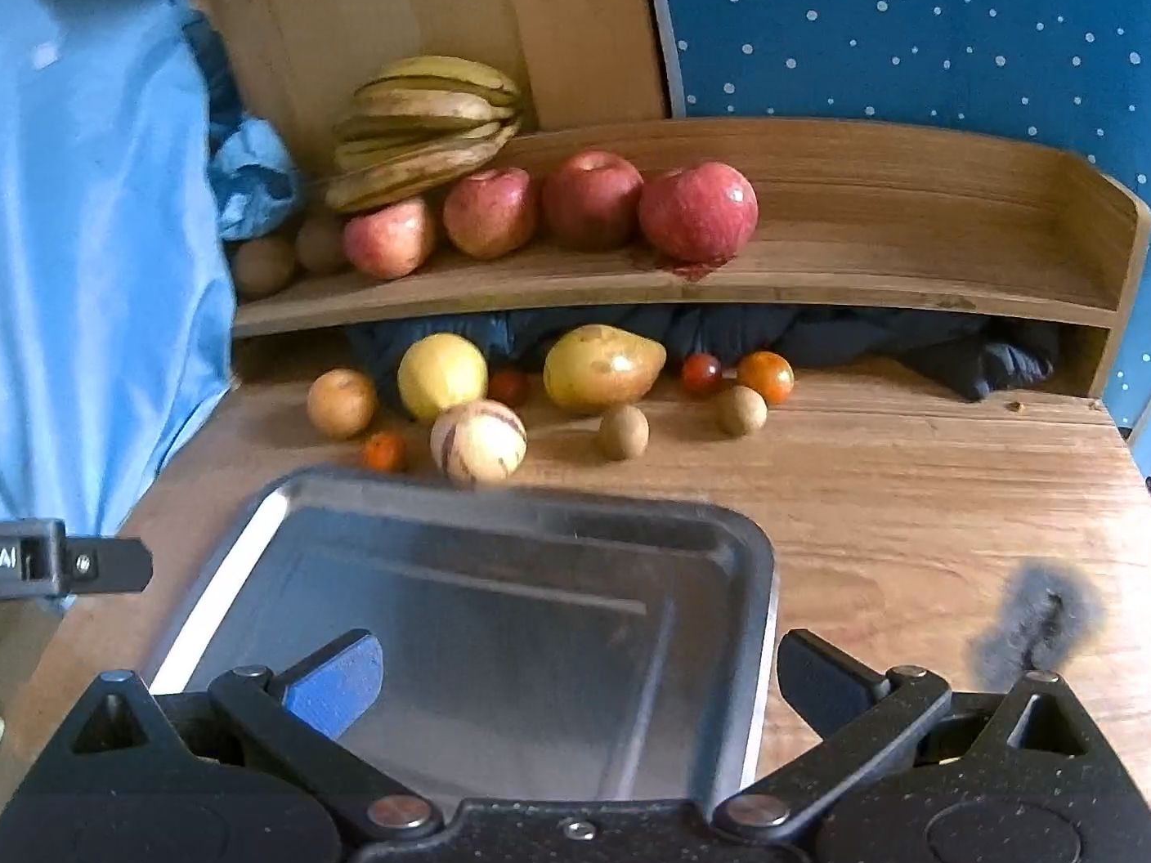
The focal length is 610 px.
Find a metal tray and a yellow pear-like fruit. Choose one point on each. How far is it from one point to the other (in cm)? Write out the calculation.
Metal tray: pixel (574, 646), depth: about 26.0 cm
Yellow pear-like fruit: pixel (597, 365), depth: about 32.9 cm
Gap in the image plane: about 13.6 cm
Depth gap = 32.9 - 26.0 = 6.9 cm
Distance = sqrt(gap in the image plane^2 + depth gap^2) = sqrt(13.6^2 + 6.9^2) = 15.3 cm
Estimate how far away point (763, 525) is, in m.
0.287
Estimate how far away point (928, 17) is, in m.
0.249
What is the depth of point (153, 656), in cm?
27.1
